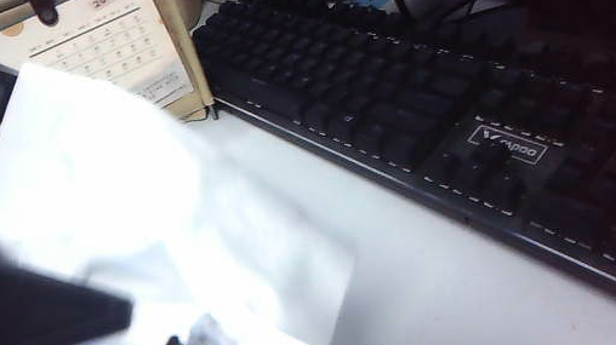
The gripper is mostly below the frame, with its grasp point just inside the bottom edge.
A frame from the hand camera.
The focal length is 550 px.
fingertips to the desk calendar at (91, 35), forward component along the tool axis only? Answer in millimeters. Estimated 356 mm.
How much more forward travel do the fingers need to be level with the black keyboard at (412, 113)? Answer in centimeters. 25.4 cm.
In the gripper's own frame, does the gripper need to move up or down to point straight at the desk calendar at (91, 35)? Go down.
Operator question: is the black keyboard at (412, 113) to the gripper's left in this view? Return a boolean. false
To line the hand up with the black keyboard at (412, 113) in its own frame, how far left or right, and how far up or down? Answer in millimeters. It's 118 mm right and 98 mm down.
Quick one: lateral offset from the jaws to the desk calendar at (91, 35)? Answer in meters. Close to 0.117 m left.
